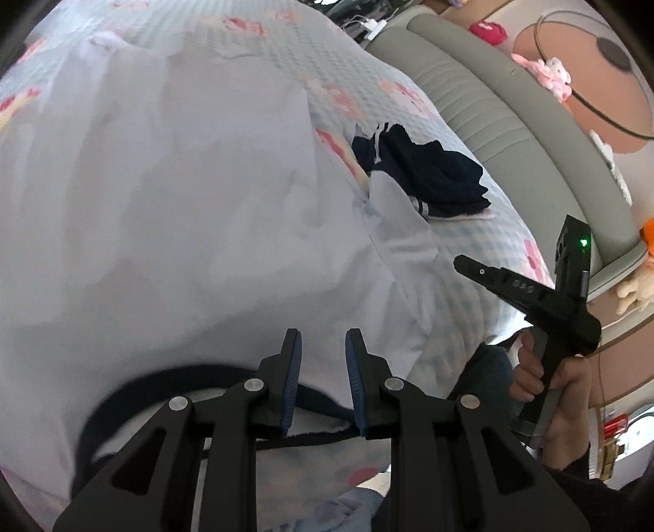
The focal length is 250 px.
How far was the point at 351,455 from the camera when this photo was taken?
0.473ft

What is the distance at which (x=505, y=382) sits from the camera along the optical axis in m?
0.260

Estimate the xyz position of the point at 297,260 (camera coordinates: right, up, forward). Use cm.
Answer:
(-1.6, 0.7, 17.4)

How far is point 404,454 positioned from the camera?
0.050 m

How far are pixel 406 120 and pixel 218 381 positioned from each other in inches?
24.14

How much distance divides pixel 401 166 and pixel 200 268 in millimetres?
295

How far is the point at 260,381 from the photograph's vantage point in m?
0.082

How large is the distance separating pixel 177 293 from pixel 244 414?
0.087 m

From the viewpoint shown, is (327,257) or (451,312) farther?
(451,312)

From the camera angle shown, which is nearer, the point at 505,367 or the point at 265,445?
the point at 265,445

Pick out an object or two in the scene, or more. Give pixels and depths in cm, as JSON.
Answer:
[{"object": "white shirt", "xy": [184, 197], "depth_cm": 15.1}, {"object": "bed", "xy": [482, 246], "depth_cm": 34.4}]

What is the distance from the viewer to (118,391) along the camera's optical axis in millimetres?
84

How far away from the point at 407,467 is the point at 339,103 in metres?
0.521

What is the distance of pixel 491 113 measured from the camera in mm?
600

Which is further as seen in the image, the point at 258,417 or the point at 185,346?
the point at 185,346

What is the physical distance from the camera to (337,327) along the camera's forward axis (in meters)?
0.174

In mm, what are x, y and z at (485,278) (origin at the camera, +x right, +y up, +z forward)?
(158, -7, 208)

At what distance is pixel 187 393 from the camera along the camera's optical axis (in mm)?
105
